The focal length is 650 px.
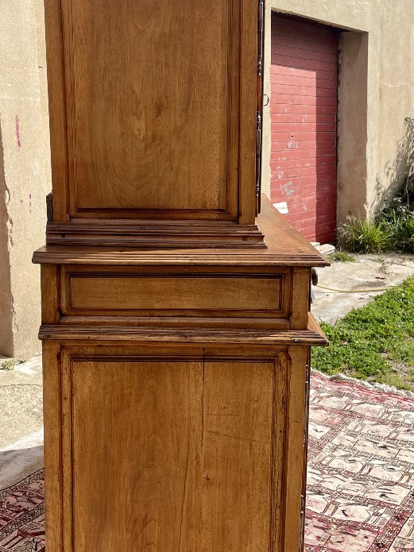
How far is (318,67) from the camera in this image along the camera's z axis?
758 centimetres

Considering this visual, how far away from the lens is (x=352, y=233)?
826 centimetres

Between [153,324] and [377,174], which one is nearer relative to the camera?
[153,324]

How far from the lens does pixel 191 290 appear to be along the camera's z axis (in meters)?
1.74

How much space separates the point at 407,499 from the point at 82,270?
1885 millimetres

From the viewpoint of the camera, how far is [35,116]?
13.7 feet

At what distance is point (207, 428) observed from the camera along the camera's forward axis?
1816 mm

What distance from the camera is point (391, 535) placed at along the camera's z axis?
8.46ft

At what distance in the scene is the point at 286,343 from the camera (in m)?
1.74

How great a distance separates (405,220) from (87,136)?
24.1 ft

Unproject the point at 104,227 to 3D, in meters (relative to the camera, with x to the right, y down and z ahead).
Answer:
(-0.28, -0.13, 1.74)

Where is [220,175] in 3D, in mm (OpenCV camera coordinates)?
(36, -270, 1744)

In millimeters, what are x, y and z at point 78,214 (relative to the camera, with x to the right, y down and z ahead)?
(-352, -170, 1759)

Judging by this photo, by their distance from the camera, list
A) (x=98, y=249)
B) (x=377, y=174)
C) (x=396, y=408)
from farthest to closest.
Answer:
1. (x=377, y=174)
2. (x=396, y=408)
3. (x=98, y=249)

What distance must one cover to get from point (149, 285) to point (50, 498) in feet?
2.15

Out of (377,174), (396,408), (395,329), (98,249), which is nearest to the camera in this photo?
(98,249)

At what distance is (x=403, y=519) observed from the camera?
106 inches

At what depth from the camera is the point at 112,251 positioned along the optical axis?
1706 millimetres

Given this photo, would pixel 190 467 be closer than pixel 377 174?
Yes

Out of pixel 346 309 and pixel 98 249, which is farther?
pixel 346 309

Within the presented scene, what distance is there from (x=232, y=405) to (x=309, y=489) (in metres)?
1.27

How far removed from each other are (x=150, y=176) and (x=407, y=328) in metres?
3.78

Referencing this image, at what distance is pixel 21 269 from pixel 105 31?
2.81 m
